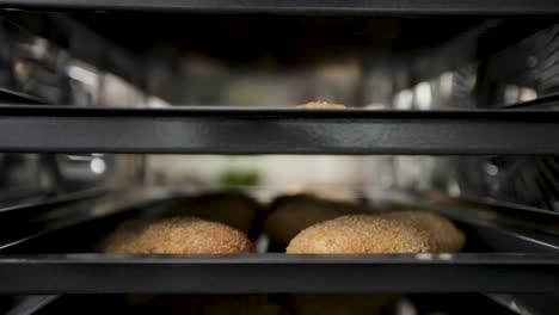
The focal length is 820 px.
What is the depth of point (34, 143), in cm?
58.4
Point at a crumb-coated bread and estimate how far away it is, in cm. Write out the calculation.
Pixel: (177, 238)
Edges: (108, 238), (250, 241)
Size in pixels = sqrt((250 - 108)^2 + (241 - 238)^2) = 142 px
Real size: about 12.3 cm
Depth = focal length * real size / size in pixels = 820 * 12.3 / 142 = 71.0 cm
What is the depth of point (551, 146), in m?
0.59
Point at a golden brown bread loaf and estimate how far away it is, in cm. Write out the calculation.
Pixel: (380, 234)
Edges: (289, 244), (461, 232)
Size in pixels = sqrt((461 - 289)^2 + (244 - 232)^2) = 172 px
Real size: about 14.6 cm
Depth = focal length * real size / size in pixels = 820 * 14.6 / 172 = 69.6 cm
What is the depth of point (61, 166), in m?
0.92
